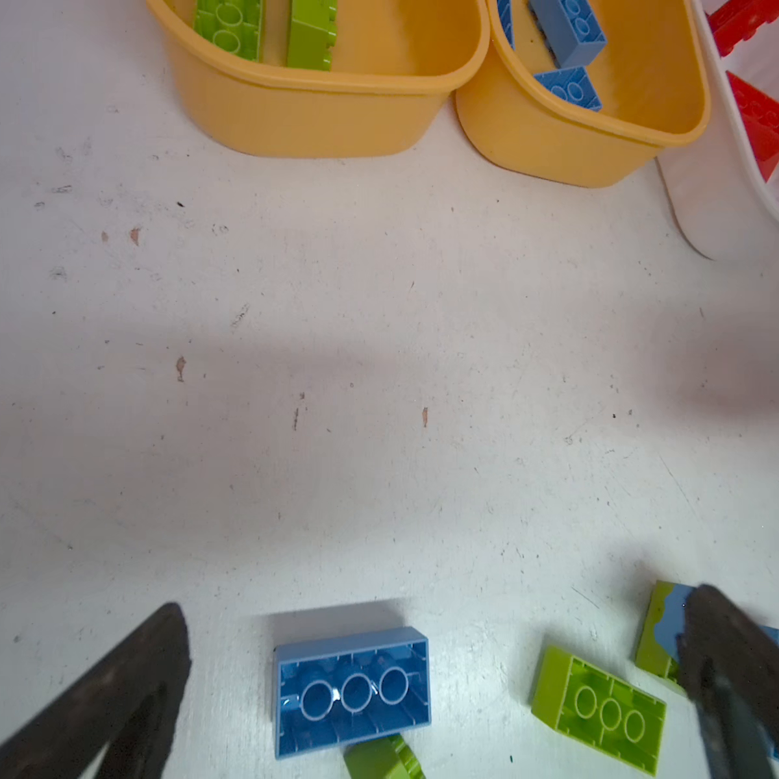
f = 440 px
**Were the wrist camera rolled upside down about its lens axis, would the green brick seen at (587, 704) show up to the left or right of the blue brick seen at (350, 685)?
Options: right | left**
left

**Which direction, right or left in the image, do you nudge the green brick seen at (587, 704) to move it nearer the blue brick seen at (350, 685)?
Options: left | right**
left

